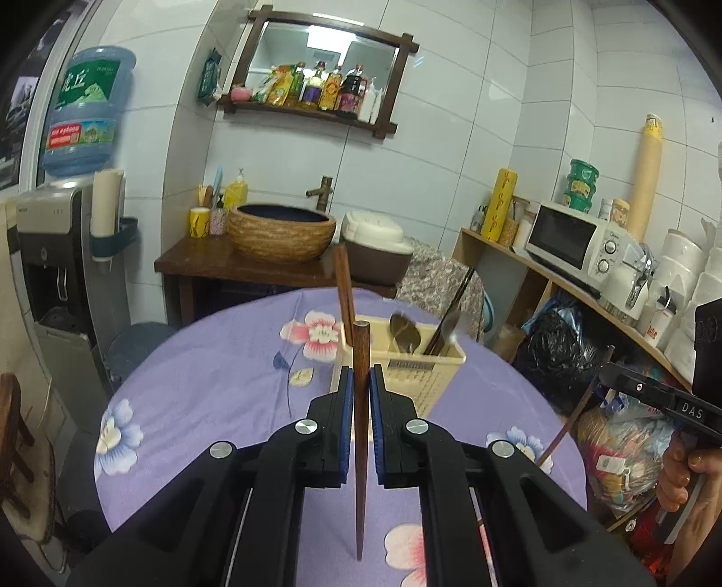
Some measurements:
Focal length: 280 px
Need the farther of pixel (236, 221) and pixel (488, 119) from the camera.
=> pixel (488, 119)
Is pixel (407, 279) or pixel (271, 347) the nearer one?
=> pixel (271, 347)
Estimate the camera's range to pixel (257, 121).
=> approx. 92.7 centimetres
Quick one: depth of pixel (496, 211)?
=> approx. 115.0 centimetres
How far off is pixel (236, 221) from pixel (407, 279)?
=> approx. 60.9 centimetres
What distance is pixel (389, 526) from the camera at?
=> approx. 23.4 centimetres
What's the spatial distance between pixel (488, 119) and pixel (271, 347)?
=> approx. 147.6 centimetres
